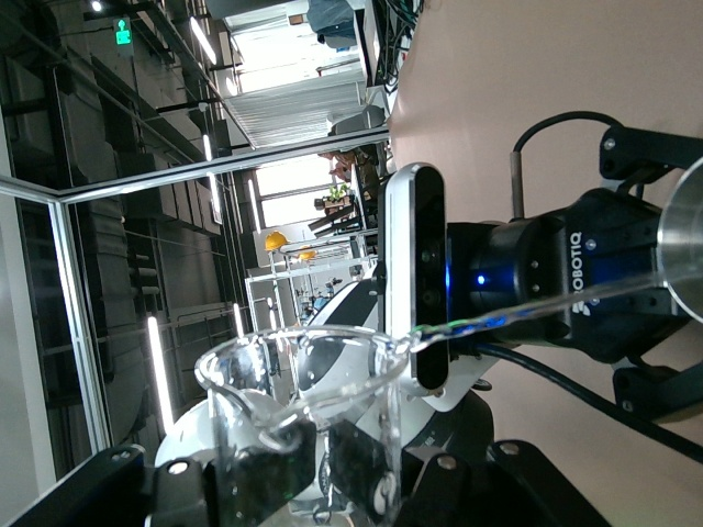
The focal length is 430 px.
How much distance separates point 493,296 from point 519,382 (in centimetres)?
54.4

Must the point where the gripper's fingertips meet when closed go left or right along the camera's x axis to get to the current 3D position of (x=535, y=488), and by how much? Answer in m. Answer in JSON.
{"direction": "right", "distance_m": 0.049}

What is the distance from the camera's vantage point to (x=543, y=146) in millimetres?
460

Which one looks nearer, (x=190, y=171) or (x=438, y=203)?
(x=438, y=203)

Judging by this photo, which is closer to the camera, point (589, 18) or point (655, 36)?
point (655, 36)

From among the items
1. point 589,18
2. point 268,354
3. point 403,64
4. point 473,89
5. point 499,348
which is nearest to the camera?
point 268,354

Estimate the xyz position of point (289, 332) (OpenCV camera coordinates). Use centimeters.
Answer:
(-1.9, 2.0, 12.8)

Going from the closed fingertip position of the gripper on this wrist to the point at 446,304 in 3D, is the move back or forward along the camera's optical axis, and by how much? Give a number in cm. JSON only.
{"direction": "forward", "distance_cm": 3.5}

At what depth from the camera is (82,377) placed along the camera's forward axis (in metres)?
1.384

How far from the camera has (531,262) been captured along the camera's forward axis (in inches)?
7.33

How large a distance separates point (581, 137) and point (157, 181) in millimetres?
1345

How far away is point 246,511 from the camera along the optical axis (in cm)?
8.8

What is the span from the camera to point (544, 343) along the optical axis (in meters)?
0.202

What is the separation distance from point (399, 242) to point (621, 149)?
11.0 centimetres

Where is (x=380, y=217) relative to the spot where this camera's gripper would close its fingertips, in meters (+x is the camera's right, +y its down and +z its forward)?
(0.024, -0.084, 0.051)

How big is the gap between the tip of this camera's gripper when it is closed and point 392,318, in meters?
0.059

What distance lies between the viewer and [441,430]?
30.9 centimetres

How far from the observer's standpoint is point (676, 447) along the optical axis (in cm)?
19.9

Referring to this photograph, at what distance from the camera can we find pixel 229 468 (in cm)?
9.8

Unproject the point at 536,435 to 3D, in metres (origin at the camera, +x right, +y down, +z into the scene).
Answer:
(0.275, 0.257, 0.636)

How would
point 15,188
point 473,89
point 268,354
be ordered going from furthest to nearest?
point 15,188 > point 473,89 > point 268,354

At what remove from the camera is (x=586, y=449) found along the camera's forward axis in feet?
1.617

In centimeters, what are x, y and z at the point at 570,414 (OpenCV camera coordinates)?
(26.4, 18.2, 51.4)

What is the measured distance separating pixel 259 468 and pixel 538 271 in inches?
5.68

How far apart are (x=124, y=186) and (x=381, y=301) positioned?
1.454m
